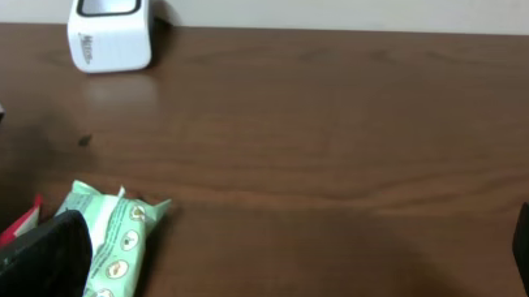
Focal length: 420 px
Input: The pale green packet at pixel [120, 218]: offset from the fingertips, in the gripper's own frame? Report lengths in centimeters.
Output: left: 11.0, down: 11.1 and forward: 13.4
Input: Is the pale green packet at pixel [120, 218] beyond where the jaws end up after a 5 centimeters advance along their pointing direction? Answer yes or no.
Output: yes
